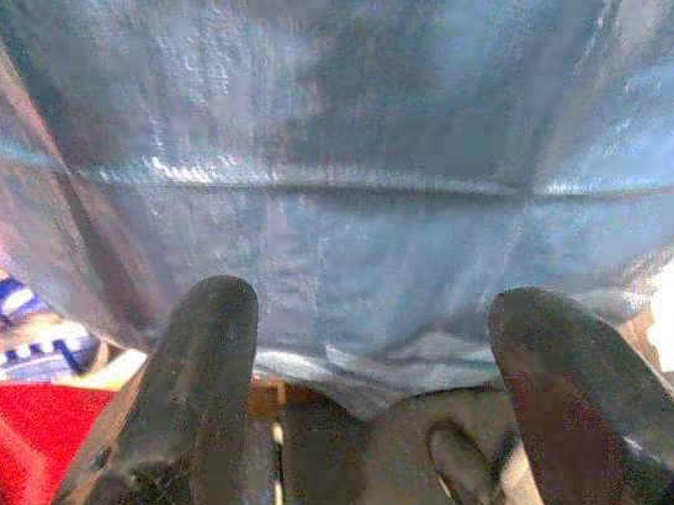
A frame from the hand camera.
Query: Is the point at (534, 35) less than 100mm out from the lens? (yes/no)
Result: No
Query: depth of the point at (46, 251)
In mm, please.
Result: 318
Query: What's the distance from my viewpoint to the point at (414, 184), in mm?
Result: 250
Query: With the point at (562, 410) as zero, what's the depth of the point at (585, 211), in mm?
Result: 211
Query: Compute the norm of the vector from the point at (562, 410) to the point at (585, 211). In mm, please.
Result: 241
Query: Estimate the true distance between the point at (414, 184) and the point at (507, 123). In mm, please.
Result: 51
Query: From where this photo was taken, how far away is the point at (109, 244), in mm?
Result: 292
